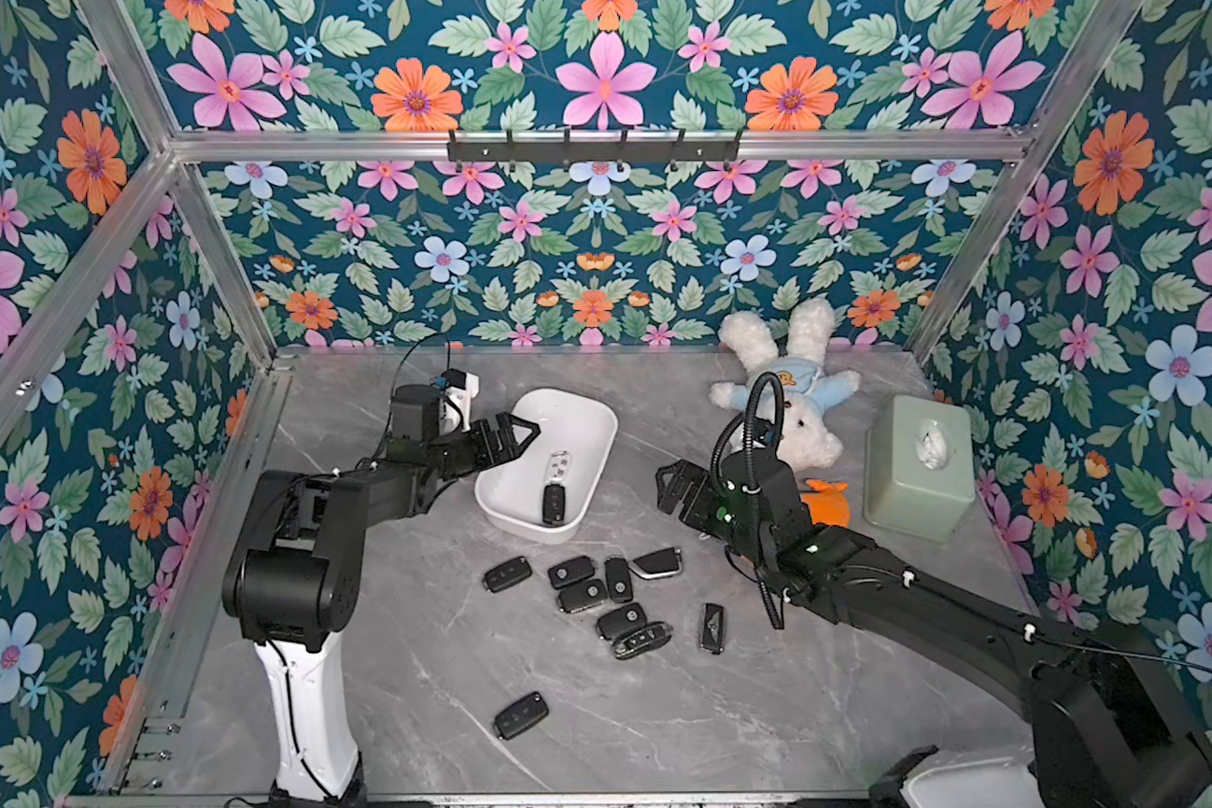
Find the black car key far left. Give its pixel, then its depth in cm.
(498, 577), 94.1 cm
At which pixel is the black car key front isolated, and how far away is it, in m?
(526, 713), 0.827 m
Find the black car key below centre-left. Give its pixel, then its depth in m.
(586, 593), 0.926 m
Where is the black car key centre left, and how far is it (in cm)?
(579, 568), 95.1 cm
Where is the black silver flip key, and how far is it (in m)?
(653, 565), 0.958 m
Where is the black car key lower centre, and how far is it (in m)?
(616, 622), 0.905 m
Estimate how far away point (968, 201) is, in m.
1.044
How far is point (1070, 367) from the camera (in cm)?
91.0
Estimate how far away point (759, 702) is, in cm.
85.3
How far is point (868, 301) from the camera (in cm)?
118.6
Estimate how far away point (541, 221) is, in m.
1.064
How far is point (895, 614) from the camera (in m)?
0.550
